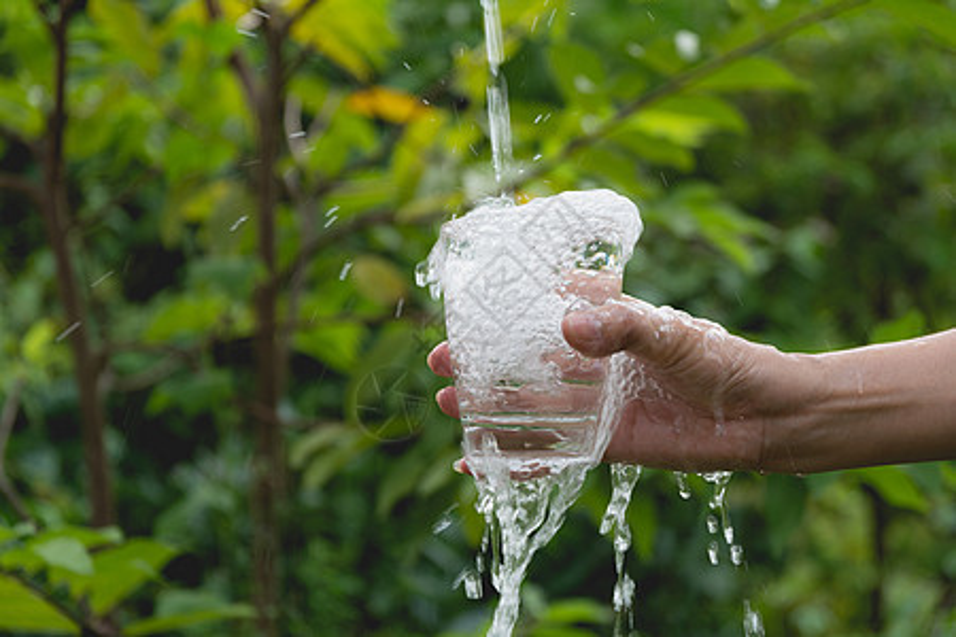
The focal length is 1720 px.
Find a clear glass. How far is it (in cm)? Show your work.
Position in the image: (525, 325)
Edges: (519, 470), (540, 200)
Apparent size = sqrt((540 - 519)^2 + (470 - 200)^2) = 271 px
Physical size: about 11.0 cm
Distance from the camera = focal length * physical size / apparent size = 1720 * 11.0 / 271 = 69.8 cm
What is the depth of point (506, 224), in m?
0.697
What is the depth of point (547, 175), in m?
1.004
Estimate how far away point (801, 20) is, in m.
0.900
